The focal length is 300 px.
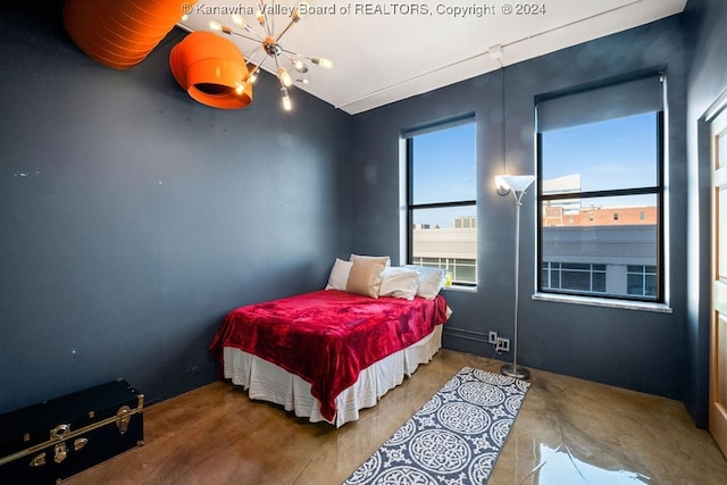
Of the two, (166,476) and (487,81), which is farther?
(487,81)

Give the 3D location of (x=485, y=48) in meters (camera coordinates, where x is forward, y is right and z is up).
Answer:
(2.75, 1.10, 1.76)

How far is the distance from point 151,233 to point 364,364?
184 centimetres

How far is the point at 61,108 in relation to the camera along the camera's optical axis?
1.90m

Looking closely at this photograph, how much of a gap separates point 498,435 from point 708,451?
1138 millimetres

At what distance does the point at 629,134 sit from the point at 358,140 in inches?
112

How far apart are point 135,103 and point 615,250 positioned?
4.06 metres

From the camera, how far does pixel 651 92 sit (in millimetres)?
2504

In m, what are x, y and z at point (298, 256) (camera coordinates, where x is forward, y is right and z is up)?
(3.43, -0.74, -0.15)

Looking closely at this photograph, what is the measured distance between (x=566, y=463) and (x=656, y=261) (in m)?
1.94

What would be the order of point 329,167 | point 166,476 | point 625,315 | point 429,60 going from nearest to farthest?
point 166,476 → point 625,315 → point 429,60 → point 329,167

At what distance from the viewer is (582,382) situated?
102 inches

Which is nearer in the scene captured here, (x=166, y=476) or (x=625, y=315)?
(x=166, y=476)

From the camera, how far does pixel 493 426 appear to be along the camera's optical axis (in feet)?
6.52

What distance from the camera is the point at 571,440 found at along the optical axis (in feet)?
6.08

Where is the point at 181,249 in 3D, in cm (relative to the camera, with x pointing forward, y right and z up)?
(243, -146, -5)

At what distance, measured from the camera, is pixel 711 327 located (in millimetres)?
1841

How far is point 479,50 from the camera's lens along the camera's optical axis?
2781 millimetres

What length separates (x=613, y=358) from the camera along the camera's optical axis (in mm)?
2506

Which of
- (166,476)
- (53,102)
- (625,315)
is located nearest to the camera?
(166,476)

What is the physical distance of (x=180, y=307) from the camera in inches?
95.5

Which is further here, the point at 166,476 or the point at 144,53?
the point at 144,53

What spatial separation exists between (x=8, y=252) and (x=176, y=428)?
1.43m
